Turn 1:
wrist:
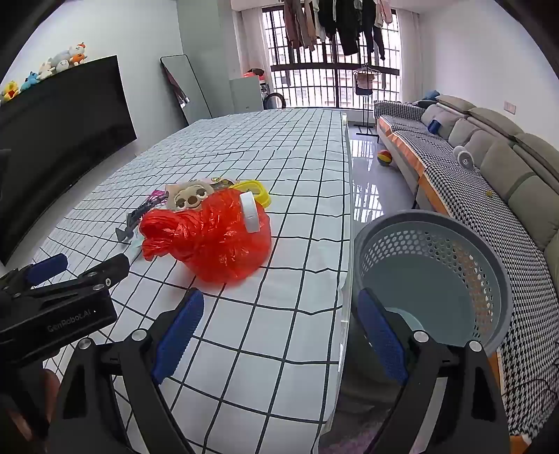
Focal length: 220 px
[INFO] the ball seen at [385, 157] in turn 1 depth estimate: 197.1 cm.
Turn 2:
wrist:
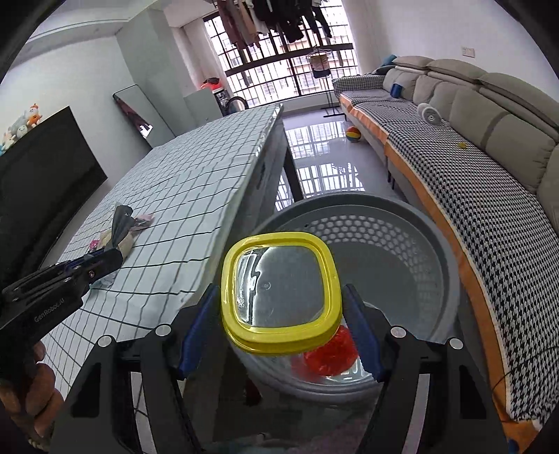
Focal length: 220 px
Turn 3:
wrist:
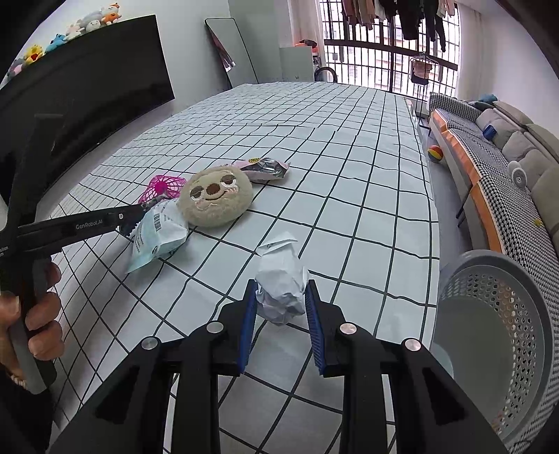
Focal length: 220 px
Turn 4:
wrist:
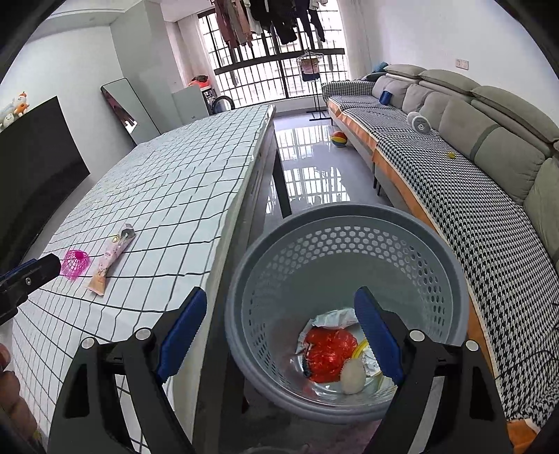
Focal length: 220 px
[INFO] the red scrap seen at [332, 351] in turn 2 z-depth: 34.1 cm.
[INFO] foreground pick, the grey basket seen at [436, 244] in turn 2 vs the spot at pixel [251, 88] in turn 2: The grey basket seen at [436, 244] in turn 2.
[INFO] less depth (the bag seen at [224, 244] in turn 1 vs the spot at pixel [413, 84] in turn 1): The bag seen at [224, 244] in turn 1.
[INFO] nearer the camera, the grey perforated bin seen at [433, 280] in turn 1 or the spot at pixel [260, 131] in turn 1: The grey perforated bin seen at [433, 280] in turn 1.
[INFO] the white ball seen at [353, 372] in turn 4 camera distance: 27.9 cm.
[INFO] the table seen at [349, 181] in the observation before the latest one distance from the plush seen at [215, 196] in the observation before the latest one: 15.6 cm.
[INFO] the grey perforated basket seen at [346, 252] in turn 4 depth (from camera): 32.9 cm.
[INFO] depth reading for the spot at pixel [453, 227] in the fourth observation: 52.6 cm.
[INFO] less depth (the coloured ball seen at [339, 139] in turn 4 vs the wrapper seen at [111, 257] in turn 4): The wrapper.
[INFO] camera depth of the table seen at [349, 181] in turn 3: 24.4 cm.
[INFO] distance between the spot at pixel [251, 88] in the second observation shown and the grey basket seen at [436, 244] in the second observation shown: 418.2 cm.
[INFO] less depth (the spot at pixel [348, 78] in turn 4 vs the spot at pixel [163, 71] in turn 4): The spot at pixel [163, 71] in turn 4.
